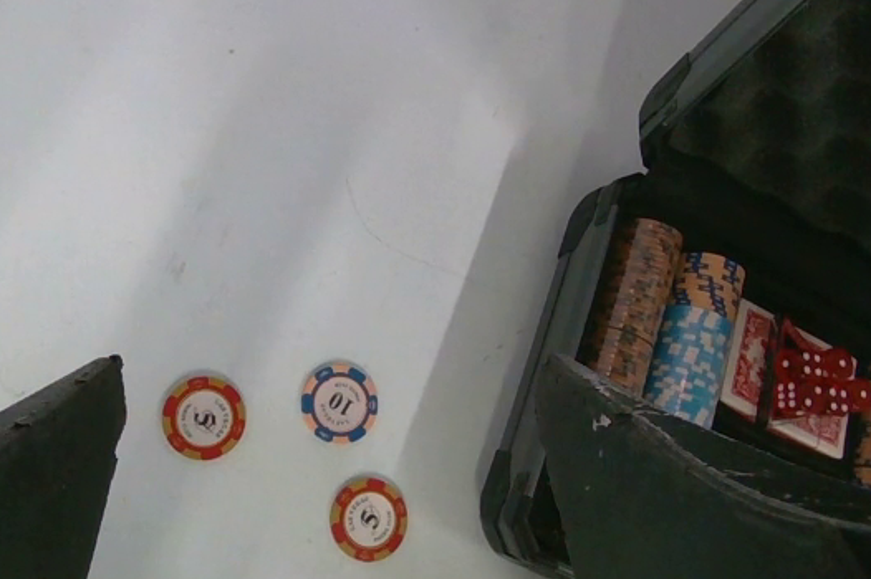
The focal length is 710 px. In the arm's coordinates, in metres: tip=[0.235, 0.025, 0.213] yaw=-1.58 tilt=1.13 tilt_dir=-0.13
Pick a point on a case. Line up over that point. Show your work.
Case: at (838, 116)
Going straight down, the gripper lands at: (221, 426)
Gap right in the picture ≈ 0.288 m
Gap up in the picture ≈ 0.148 m
Picture right, in the arm's axes = (cos(yaw), sin(yaw)) = (cos(-1.58), sin(-1.58)) = (-0.009, -1.000)
Picture up, in the arm's axes = (-sin(yaw), cos(yaw)) = (1.000, -0.009)
Move = gap right * picture right + gap up * picture up = 0.288 * (-0.009, -1.000) + 0.148 * (1.000, -0.009) = (0.145, -0.289) m
Goal = tip + move = (0.235, 0.025) + (0.145, -0.289) = (0.380, -0.264) m
Length of the move = sqrt(0.145^2 + (-0.289)^2) = 0.323 m
Lined up before the move (within 0.02 m)? 0.323 >= 0.02, so no
